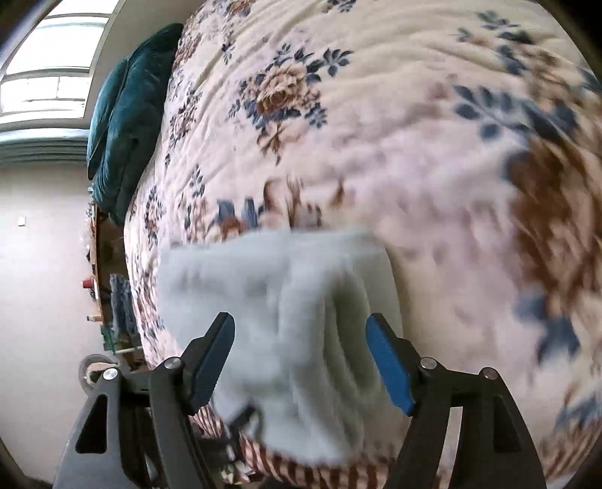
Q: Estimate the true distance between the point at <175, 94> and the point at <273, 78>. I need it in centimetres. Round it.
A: 53cm
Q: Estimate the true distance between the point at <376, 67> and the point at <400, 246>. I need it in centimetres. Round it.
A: 20cm
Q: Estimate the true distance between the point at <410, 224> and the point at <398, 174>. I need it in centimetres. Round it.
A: 5cm
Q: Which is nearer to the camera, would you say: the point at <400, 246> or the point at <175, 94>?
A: The point at <400, 246> is nearer.
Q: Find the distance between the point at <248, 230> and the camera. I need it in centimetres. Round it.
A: 31cm, roughly.
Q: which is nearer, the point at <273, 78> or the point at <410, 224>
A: The point at <410, 224>, it seems.
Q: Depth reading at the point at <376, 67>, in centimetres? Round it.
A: The point at <376, 67> sits about 18cm away.
